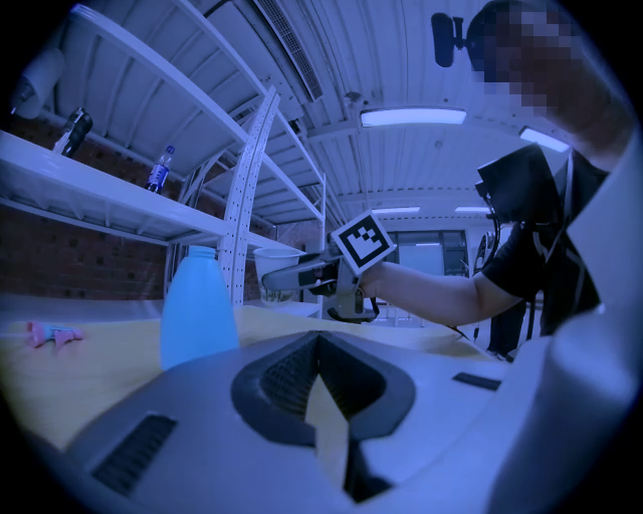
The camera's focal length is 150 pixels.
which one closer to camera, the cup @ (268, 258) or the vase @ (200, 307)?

vase

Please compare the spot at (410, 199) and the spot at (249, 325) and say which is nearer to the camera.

spot at (249, 325)

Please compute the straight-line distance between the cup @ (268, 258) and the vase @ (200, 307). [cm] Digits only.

12.8

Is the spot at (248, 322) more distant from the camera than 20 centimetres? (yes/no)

Yes

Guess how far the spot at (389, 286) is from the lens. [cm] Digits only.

22.7

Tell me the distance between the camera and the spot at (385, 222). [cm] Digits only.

488.8

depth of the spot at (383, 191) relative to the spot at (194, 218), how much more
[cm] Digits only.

290.1

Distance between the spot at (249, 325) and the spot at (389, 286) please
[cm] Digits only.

31.7

